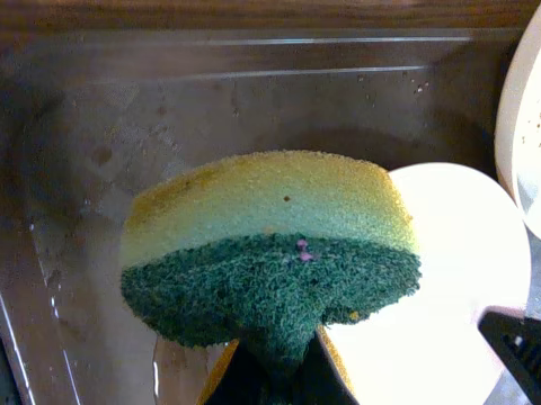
What would a ruler say the sponge is, lengthwise in millimeters? Don't use digits.
fifty-six millimetres
For my lab report, what is the width of the sponge in millimeters? Don't use digits.
forty millimetres
Tell me the distance from the camera to the sponge. Answer in millimeters. Don't use digits.
sixty-one millimetres
